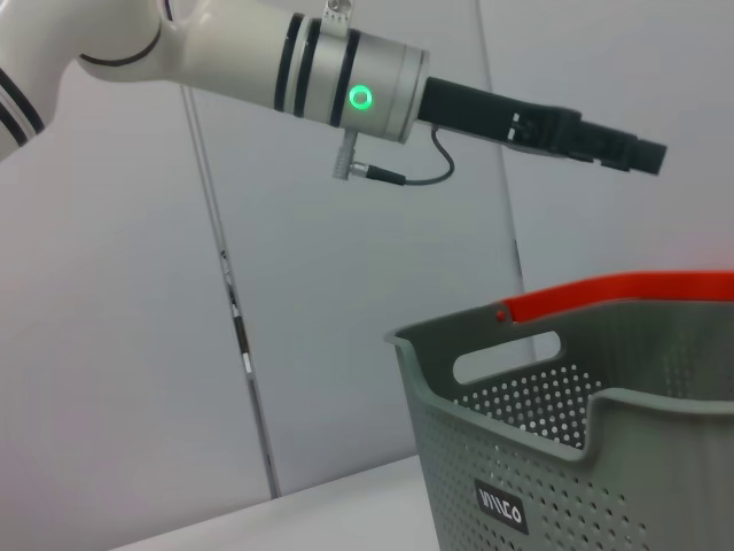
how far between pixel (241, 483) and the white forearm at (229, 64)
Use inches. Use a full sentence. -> From pixel (241, 483) to the white forearm at (229, 64) it is 20.9 inches.
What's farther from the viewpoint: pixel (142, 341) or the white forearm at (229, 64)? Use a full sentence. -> Between pixel (142, 341) and the white forearm at (229, 64), the greater distance from the camera belongs to pixel (142, 341).
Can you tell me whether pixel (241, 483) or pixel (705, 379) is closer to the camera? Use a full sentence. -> Out of pixel (241, 483) and pixel (705, 379), closest to the camera is pixel (705, 379).
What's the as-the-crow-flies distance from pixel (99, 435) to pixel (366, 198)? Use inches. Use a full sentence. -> Going straight from pixel (99, 435) to pixel (366, 198) covers 15.5 inches.
